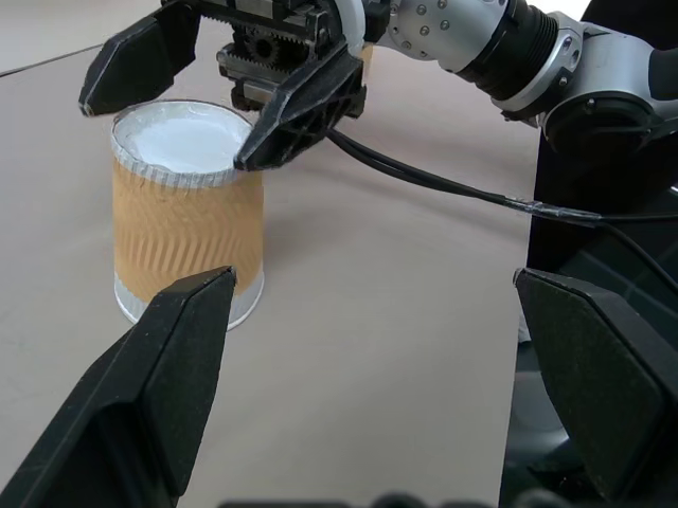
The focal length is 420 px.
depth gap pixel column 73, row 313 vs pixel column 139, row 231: 0.027 metres
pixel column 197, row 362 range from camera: 0.077 metres
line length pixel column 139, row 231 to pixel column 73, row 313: 0.062 metres
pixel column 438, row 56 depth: 0.260 metres
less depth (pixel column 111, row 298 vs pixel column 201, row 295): Pixel column 201, row 295
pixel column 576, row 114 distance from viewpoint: 0.262 metres
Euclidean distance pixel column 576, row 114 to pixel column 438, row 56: 0.096 metres
